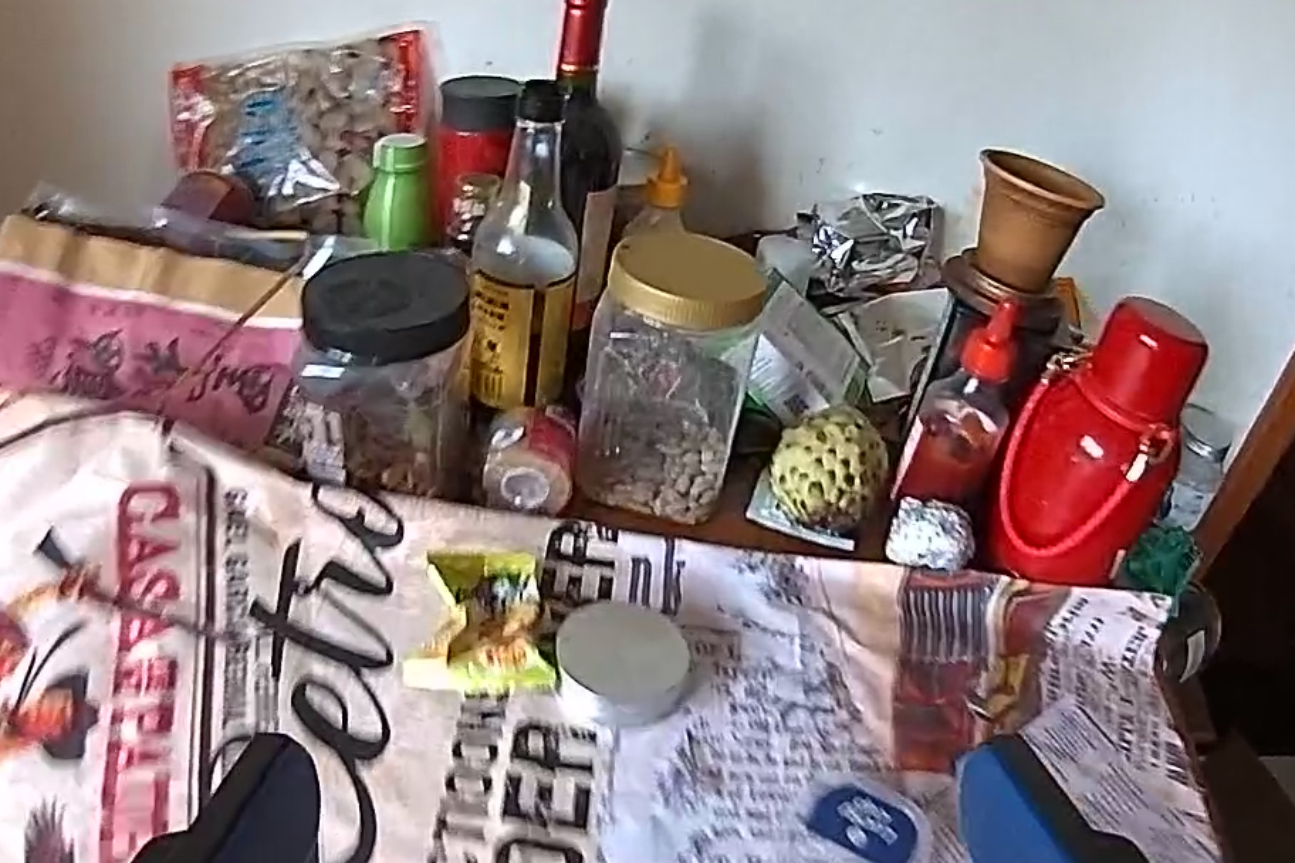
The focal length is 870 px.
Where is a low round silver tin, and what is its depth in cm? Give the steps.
Pixel: (622, 660)
Edges: (558, 664), (692, 664)
Apparent size = 692 - 558 = 134 px
Actual size: about 6.7 cm
Depth = focal length * actual size / apparent size = 870 * 6.7 / 134 = 43.5 cm
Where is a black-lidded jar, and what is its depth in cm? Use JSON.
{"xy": [375, 376], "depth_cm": 42.3}
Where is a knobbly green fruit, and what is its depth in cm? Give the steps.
Pixel: (829, 453)
Edges: (779, 442), (880, 492)
Apparent size = sqrt((880 - 779)^2 + (492 - 442)^2) = 113 px
Actual size: about 6.9 cm
Depth = focal length * actual size / apparent size = 870 * 6.9 / 113 = 53.1 cm
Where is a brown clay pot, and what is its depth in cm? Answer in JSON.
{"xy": [1037, 203], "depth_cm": 46.4}
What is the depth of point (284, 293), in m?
0.517
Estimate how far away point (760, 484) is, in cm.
57.7
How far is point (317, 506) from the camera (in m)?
0.455
